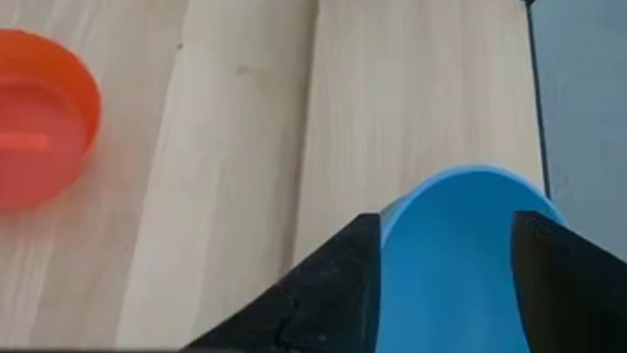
Find the distance between the spot at <204, 2> and the camera.
a: 478mm
b: 330mm
a
Find the distance between the spot at <446, 318> and the camera.
a: 540mm
b: 847mm
c: 344mm
d: 219mm
c
Find the distance between the spot at <176, 283> and the camera.
a: 188mm
b: 847mm
c: 399mm
d: 88mm
c
Find the distance between the spot at <598, 327> and the camera.
a: 68mm
b: 147mm
c: 31mm
d: 14mm
a
Find the distance between the spot at <457, 162> and the camera.
a: 640mm
b: 432mm
c: 291mm
b
